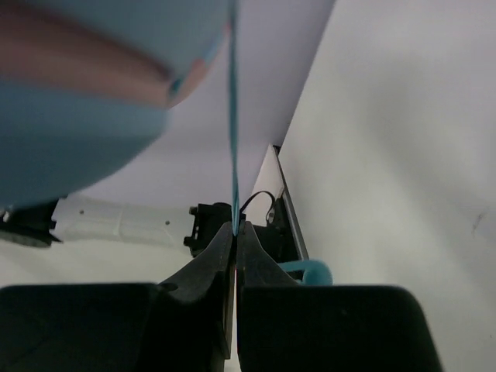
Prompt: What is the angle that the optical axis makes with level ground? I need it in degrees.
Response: 11°

